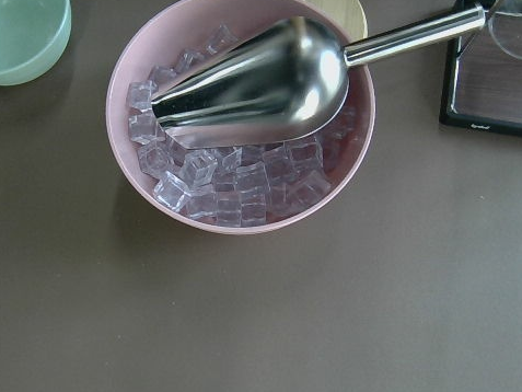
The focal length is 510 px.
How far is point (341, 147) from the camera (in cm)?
39.7
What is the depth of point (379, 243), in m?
0.439
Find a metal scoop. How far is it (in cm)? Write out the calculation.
Location: (264, 79)
Edge pixels: (292, 16), (342, 104)
Span in pixels = sqrt((342 - 292)^2 + (104 - 16)^2) = 101 px
Physical span: about 7.3 cm
Distance from the camera = focal length * physical span / span in pixels = 510 * 7.3 / 101 = 36.9 cm
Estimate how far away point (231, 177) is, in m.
0.402
